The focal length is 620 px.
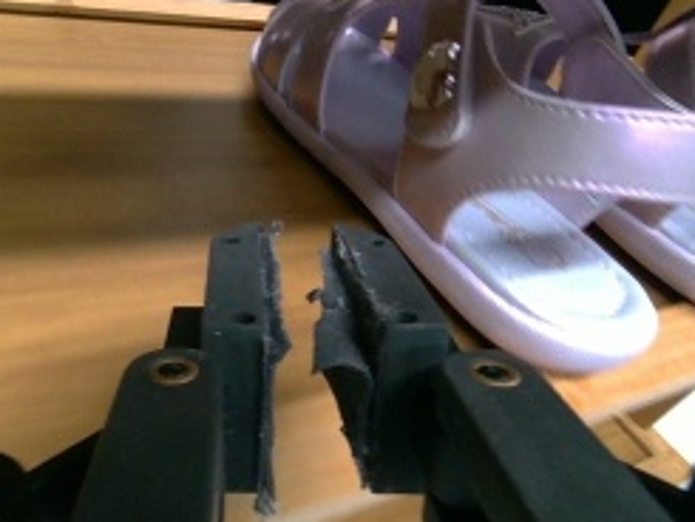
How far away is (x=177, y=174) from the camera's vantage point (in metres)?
0.17

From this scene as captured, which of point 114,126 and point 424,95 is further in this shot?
point 114,126

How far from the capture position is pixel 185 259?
0.14m

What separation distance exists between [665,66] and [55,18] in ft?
0.68

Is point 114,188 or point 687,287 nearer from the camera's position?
point 114,188

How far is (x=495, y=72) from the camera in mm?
134

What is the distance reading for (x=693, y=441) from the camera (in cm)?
46.3

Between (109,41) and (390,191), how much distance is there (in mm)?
125

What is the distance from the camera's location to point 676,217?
20.5cm

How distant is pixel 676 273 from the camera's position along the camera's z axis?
19.4 centimetres

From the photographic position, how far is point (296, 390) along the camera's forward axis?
109mm

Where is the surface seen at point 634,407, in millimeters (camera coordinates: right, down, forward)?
(68, 35, 162)

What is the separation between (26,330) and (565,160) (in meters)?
0.11

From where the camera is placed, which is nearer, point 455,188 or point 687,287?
point 455,188

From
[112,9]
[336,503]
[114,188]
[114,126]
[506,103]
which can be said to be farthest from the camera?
[112,9]

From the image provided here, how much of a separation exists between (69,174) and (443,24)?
101 millimetres

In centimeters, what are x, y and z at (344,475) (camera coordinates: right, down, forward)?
(-0.1, 3.9, 11.3)

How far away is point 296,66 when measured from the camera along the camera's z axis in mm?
197

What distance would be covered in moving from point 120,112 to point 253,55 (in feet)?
0.19

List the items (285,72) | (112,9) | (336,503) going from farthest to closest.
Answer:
(112,9)
(285,72)
(336,503)

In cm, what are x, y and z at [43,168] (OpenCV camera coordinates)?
(-8.0, -2.4, 15.1)

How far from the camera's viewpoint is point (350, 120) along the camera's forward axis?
0.622 feet

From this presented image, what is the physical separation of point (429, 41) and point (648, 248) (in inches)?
3.76
